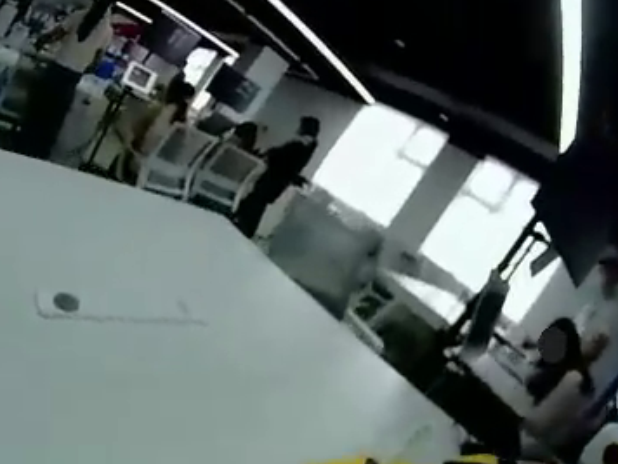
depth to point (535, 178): 413.7 centimetres
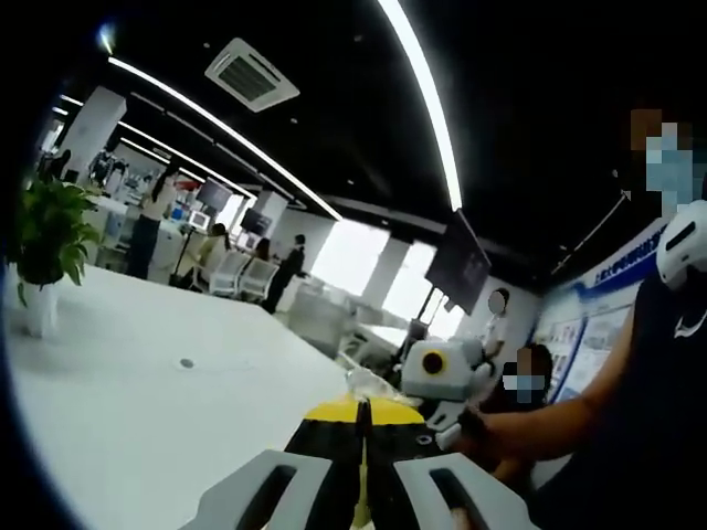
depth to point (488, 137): 167.8 centimetres
